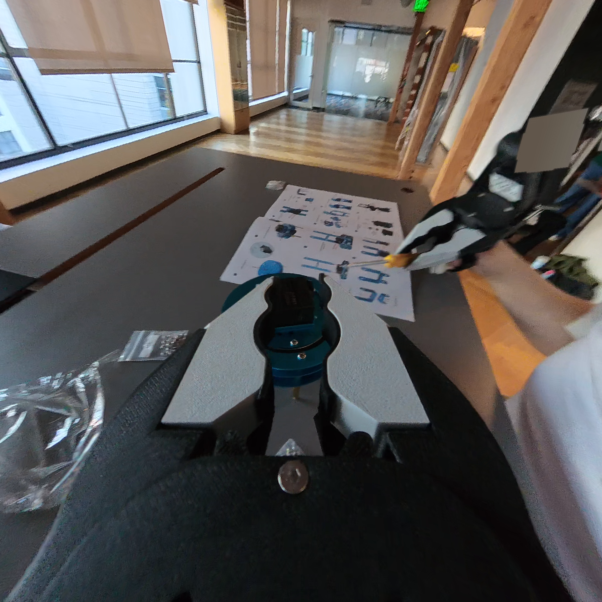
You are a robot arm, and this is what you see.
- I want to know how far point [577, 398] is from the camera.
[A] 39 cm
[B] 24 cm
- [B]
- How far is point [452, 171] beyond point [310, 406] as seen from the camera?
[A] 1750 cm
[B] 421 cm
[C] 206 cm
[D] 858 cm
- [C]
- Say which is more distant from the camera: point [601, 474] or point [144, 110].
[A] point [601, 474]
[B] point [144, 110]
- [B]
